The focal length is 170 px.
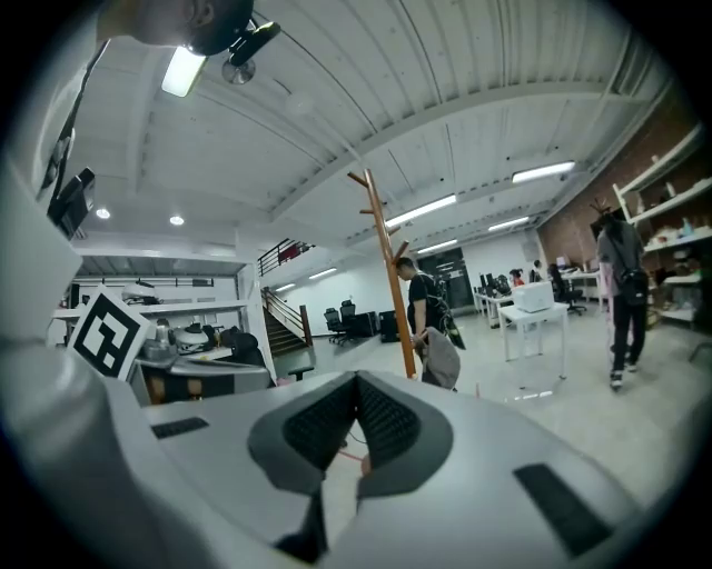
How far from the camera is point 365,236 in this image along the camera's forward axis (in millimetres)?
3673

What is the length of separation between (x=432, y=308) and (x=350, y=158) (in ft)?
5.536

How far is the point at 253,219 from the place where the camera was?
2.037m

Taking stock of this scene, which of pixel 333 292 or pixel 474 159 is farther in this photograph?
pixel 333 292

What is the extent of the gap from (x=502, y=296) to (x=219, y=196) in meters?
4.778

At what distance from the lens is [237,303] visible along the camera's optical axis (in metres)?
1.332

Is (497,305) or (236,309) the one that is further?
(497,305)

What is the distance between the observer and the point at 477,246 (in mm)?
4363

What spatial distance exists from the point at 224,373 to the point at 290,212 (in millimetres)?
2772

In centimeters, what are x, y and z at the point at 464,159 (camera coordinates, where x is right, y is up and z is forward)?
(146.4, 174.8, 174.9)

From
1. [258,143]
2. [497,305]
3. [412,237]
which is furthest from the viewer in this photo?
[412,237]

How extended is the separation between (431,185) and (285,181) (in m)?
2.151

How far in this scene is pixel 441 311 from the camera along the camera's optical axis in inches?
51.93

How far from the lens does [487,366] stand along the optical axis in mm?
1792

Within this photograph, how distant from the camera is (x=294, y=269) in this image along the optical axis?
478.1 centimetres

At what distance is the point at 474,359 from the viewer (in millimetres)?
2108

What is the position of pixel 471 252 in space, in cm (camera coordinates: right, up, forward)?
(341.6, 101.5, 446.3)

